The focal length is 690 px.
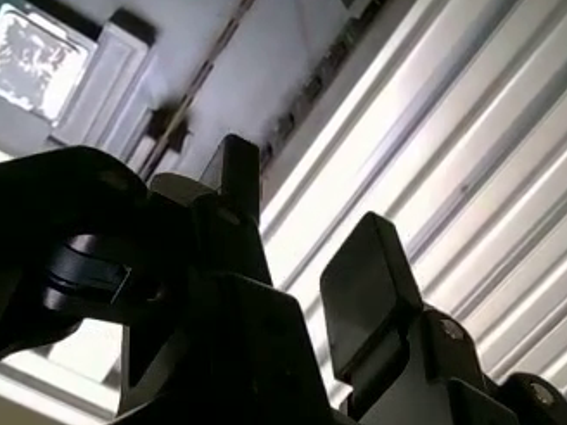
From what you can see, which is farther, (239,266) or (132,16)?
(132,16)

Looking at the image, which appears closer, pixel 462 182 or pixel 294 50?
pixel 294 50

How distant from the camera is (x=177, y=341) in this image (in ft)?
0.306

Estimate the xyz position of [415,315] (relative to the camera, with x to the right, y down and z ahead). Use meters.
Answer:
(0.023, 0.018, 0.119)

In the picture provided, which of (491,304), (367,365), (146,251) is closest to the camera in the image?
(146,251)

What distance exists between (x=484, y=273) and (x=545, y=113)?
0.078 metres

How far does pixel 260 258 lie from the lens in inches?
4.27

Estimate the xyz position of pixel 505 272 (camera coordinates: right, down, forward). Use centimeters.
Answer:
(10.1, 2.7, 31.1)

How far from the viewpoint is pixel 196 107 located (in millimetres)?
265

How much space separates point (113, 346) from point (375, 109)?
0.169 metres

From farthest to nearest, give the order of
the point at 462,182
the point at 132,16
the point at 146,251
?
the point at 462,182 → the point at 132,16 → the point at 146,251

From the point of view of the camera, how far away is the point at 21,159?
0.332 ft

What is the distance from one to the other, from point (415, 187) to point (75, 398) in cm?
20.2

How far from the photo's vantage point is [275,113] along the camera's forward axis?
0.876 ft

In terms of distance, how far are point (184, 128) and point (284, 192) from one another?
51 millimetres

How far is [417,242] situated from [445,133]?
51mm

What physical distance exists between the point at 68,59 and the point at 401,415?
18.8cm

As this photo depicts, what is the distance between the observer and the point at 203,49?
10.01 inches

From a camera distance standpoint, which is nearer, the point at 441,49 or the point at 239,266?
the point at 239,266

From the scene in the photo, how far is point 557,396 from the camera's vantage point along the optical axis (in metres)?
0.116

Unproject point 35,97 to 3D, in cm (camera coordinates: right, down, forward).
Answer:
(-9.1, -4.2, 24.9)

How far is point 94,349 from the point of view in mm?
330

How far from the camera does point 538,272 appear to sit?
31.1 centimetres
